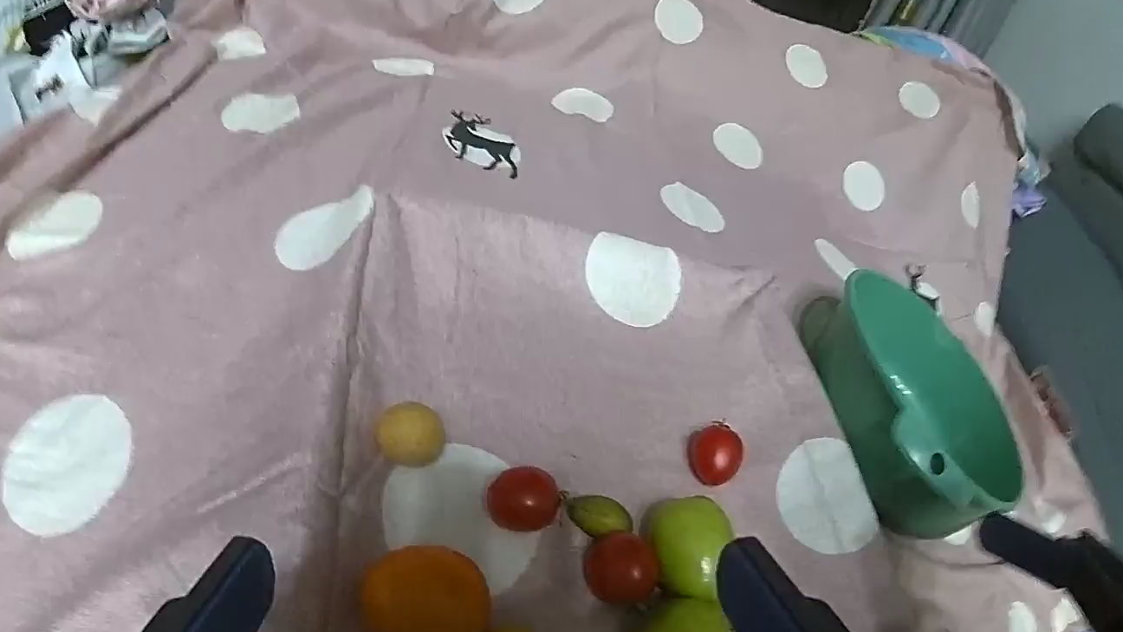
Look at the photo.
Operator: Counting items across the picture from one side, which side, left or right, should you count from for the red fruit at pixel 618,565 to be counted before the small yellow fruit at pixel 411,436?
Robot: Right
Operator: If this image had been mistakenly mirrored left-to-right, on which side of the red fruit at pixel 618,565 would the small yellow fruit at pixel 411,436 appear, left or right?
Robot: Right
